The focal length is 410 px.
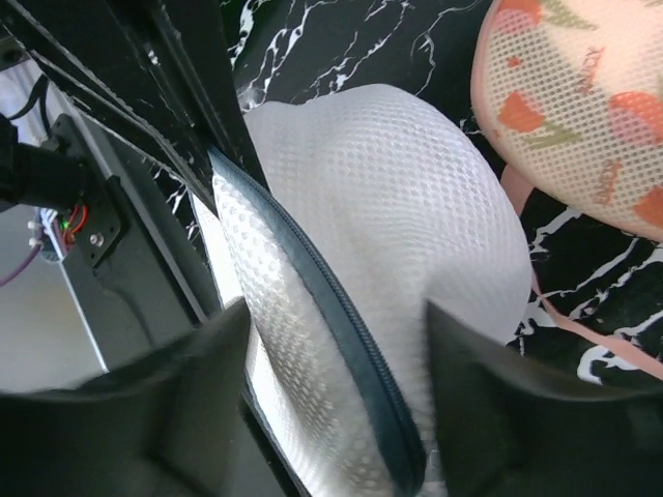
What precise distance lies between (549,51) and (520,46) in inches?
0.57

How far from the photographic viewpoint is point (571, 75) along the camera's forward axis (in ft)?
0.656

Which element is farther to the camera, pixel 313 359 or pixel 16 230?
pixel 16 230

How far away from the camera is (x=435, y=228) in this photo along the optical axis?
145 millimetres

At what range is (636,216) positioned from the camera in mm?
192

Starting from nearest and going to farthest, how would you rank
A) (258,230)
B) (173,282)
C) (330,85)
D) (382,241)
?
(258,230), (382,241), (330,85), (173,282)

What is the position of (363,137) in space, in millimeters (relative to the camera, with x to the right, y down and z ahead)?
(11, -45, 159)

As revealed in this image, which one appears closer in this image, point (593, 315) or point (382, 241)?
point (382, 241)

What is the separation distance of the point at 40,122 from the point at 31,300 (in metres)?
0.222

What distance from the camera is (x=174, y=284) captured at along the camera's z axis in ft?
1.253

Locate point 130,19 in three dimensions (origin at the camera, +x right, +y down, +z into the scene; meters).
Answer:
(-0.049, -0.056, 0.095)

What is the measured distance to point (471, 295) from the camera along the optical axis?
0.146 m

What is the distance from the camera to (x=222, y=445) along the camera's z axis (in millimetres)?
112

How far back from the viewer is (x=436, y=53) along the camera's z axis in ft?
0.917

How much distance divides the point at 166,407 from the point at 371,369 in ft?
0.153

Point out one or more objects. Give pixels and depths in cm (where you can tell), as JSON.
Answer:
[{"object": "zip band", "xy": [312, 269]}, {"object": "bag", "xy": [414, 207], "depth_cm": 14.9}]

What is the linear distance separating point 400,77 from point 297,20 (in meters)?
0.116

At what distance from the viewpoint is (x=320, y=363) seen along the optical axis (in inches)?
4.09
